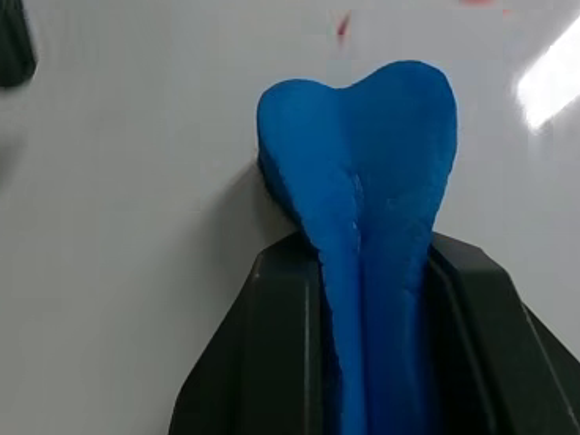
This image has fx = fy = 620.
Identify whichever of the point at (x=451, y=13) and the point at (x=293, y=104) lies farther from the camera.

point at (x=451, y=13)

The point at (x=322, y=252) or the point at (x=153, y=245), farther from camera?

point at (x=153, y=245)

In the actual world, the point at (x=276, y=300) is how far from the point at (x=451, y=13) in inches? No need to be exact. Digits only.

3

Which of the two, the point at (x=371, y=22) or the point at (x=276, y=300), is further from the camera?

point at (x=371, y=22)

